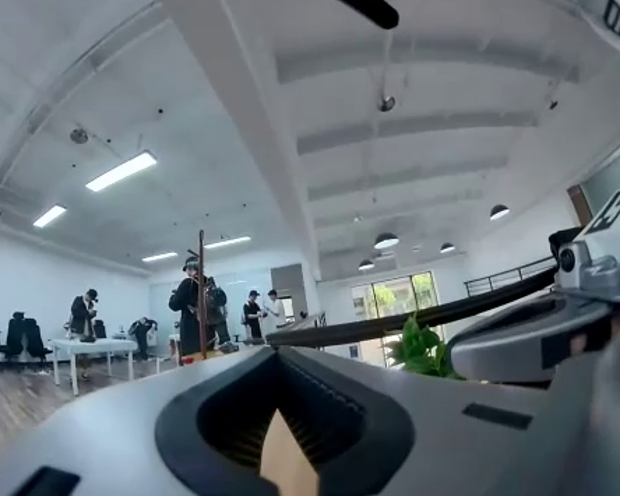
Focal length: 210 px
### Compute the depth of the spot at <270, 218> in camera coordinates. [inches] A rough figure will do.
Roughly 230 inches from the viewpoint.

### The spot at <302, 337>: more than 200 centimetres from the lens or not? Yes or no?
No.

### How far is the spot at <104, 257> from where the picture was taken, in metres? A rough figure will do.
The camera is 4.08 metres from the spot at <104, 257>.

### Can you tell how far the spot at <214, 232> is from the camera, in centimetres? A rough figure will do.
It's roughly 586 centimetres from the lens.

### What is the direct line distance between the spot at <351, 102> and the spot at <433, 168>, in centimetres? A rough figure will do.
About 316 centimetres apart.

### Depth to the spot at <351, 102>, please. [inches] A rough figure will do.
It's roughly 113 inches from the lens.

